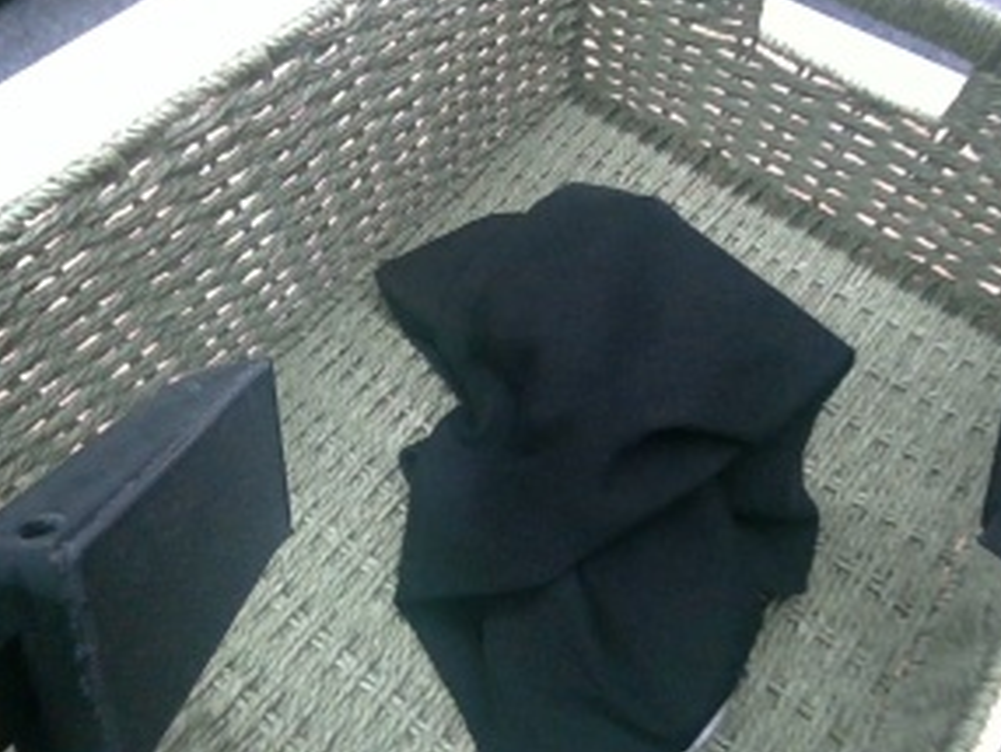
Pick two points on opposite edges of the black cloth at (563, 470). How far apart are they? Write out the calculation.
Physical size ~ 12.5 cm
Endpoints: (404, 470), (799, 470)
Size in the image = 799 - 404 = 395 px
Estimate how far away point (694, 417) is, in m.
0.19
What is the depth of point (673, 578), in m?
0.20
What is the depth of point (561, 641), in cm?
20.6
